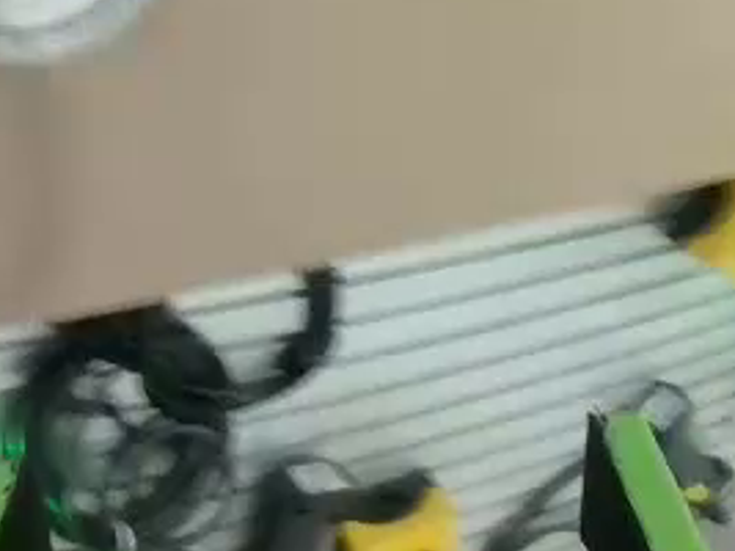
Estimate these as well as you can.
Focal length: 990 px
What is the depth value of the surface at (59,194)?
~34.7 cm

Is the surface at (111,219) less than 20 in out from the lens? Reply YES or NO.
YES

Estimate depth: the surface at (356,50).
~37.5 cm

